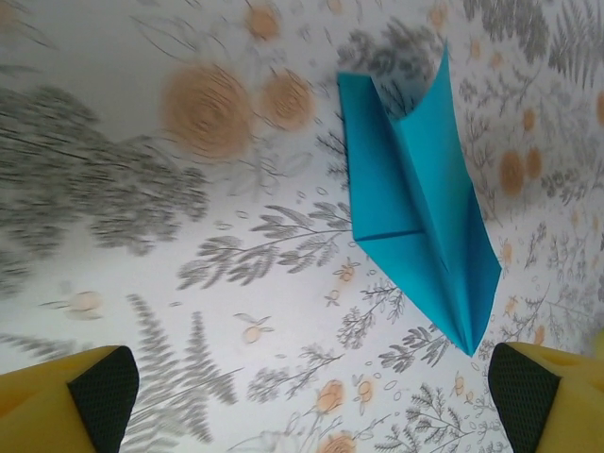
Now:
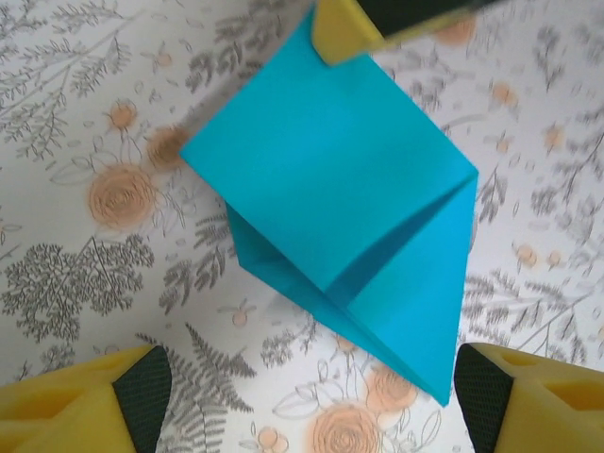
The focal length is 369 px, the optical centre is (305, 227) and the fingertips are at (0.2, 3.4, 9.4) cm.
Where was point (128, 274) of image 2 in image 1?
[165, 214]
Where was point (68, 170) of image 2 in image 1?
[166, 27]
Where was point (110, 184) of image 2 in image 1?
[205, 89]
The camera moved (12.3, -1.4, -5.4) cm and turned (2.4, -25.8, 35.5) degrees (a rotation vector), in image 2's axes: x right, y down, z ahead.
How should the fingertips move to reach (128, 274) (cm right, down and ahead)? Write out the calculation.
Same point in image 1: (165, 214)
Lens distortion: small
Corrected for the turn = (165, 214) rotated by (-2.4, 25.8, -35.5) degrees = (349, 259)
Shift in x = 349 - 128 = 221 px
Pixels from centre = 349 - 305 = 44 px
Depth = (focal length * move right - pixels from centre * move ahead) / shift = (369 * 12.3 - 44 * (-5.4)) / 221 = (4538.7 - (-237.6)) / 221 = 4776.3 / 221 = 21.6 cm
Right of the camera = (x - centre x) * depth / focal length = (128 - 305) * 21.6 / 369 = -10.4 cm
Down from the camera = (y - centre y) * depth / focal length = (274 - 227) * 21.6 / 369 = 2.8 cm
From the fingertips = (right, down, depth) - fingertips = (-10.4, 2.8, 21.6) - (0.2, 3.4, 9.4) = (-10.6, -0.6, 12.2) cm
Would the fingertips close on that exact spot? no
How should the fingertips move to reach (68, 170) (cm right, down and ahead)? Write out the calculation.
Same point in image 1: (166, 27)
Lens distortion: small
Corrected for the turn = (166, 27) rotated by (-2.4, 25.8, -35.5) degrees = (256, 123)
Shift in x = 256 - 68 = 188 px
Pixels from centre = 256 - 305 = -49 px
Depth = (focal length * move right - pixels from centre * move ahead) / shift = (369 * 12.3 - (-49) * (-5.4)) / 188 = (4538.7 - 264.6) / 188 = 4274.1 / 188 = 22.7 cm
Right of the camera ~ -14.7 cm
Down from the camera ~ -3.6 cm
From the fingertips = (right, down, depth) - fingertips = (-14.7, -3.6, 22.7) - (0.2, 3.4, 9.4) = (-14.9, -7.0, 13.3) cm
Would the fingertips close on that exact spot? no
